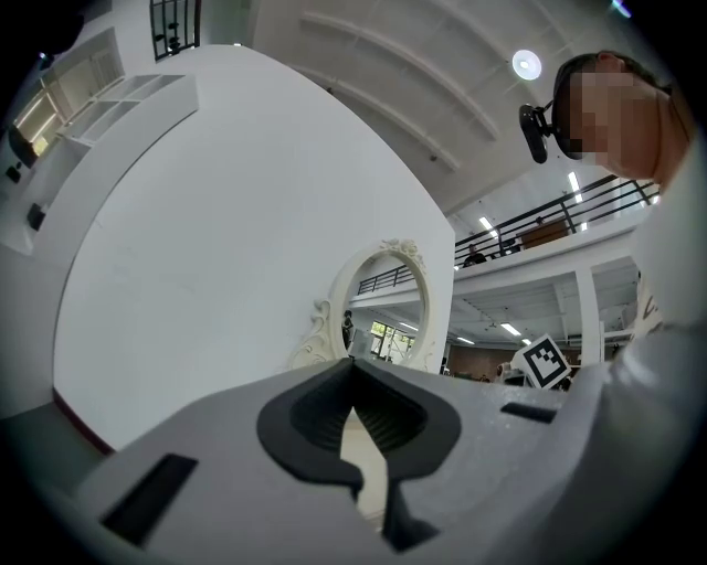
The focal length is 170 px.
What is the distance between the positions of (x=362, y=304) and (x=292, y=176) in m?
0.68

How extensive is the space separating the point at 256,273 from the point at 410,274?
0.73 metres

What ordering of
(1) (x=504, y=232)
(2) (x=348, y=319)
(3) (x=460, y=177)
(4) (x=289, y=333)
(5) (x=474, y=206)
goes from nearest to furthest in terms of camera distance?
(4) (x=289, y=333)
(2) (x=348, y=319)
(1) (x=504, y=232)
(3) (x=460, y=177)
(5) (x=474, y=206)

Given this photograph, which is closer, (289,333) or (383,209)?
(289,333)

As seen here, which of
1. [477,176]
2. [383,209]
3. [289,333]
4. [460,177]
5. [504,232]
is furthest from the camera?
[460,177]

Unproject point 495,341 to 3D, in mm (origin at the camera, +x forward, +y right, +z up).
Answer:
(6360, 6943, -3056)

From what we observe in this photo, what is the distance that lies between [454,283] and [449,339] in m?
5.96

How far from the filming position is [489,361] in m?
6.28

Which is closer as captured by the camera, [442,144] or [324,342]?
[324,342]

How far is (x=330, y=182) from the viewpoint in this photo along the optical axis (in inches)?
30.19

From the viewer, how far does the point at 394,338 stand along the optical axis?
0.76m

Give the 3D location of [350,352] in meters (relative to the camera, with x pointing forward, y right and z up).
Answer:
(0.633, -0.009, -0.296)

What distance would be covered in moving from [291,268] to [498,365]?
976.6 centimetres

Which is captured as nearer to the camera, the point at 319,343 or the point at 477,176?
the point at 319,343

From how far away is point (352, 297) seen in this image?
0.69 meters

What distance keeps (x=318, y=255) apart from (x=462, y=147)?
5.69 metres

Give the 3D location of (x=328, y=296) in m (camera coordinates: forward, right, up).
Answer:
(0.628, -0.093, -0.066)

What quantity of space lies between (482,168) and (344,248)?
534.1cm

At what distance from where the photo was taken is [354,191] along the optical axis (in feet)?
2.69

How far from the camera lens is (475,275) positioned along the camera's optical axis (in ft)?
8.79

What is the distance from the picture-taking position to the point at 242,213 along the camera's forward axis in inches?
22.10

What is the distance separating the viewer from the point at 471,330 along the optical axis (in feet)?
19.68

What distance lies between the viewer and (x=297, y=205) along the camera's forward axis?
665mm
